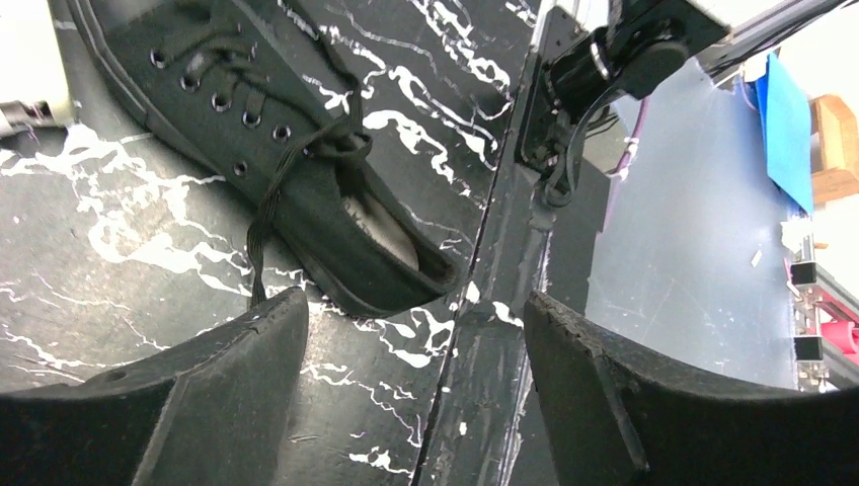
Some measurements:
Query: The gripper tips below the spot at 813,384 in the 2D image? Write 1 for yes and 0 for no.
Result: 0
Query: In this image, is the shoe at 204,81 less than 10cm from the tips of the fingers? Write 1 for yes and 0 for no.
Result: 0
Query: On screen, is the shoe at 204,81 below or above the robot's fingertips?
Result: above
